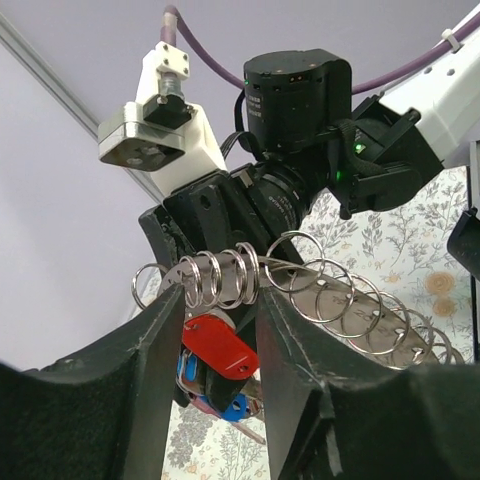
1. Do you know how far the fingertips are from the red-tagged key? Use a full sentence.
From the end effector fingertips to the red-tagged key it is 1.7 inches.
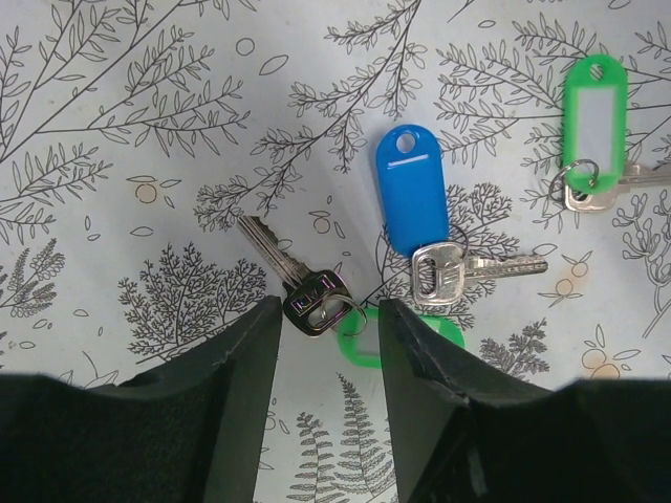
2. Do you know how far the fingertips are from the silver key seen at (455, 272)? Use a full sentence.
From the end effector fingertips to the silver key seen at (455, 272) it is 1.9 inches.
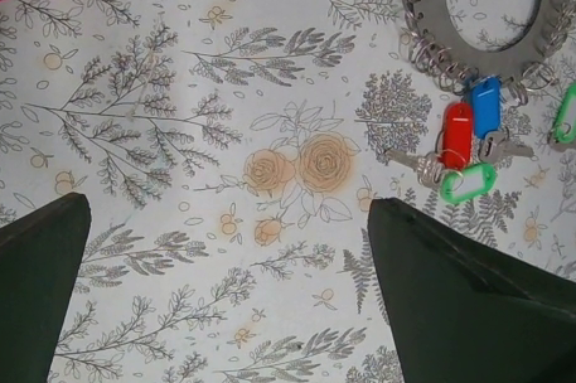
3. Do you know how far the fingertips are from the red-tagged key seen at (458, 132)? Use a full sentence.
From the end effector fingertips to the red-tagged key seen at (458, 132) it is 10.0 inches.
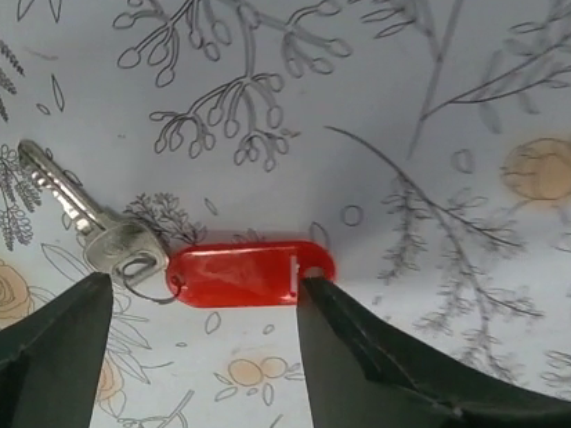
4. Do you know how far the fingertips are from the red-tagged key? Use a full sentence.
From the end effector fingertips to the red-tagged key it is 0.7 inches.
